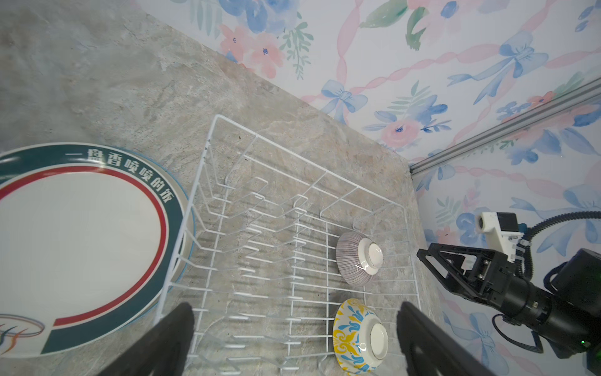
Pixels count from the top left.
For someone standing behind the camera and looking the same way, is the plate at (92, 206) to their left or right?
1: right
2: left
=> 2
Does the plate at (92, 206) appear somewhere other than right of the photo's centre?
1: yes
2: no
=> 1
